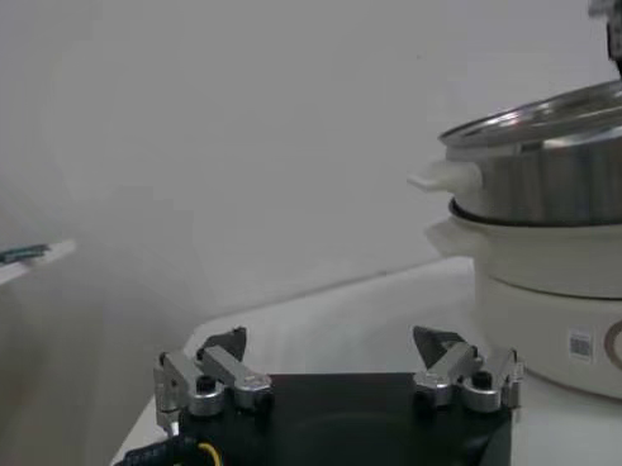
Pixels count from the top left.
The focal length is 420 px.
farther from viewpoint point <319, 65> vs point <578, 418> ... Point <319, 65>
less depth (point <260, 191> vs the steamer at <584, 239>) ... The steamer at <584, 239>
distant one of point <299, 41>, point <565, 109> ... Point <299, 41>
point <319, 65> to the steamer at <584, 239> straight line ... 47.2 centimetres
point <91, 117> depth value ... 65.7 centimetres
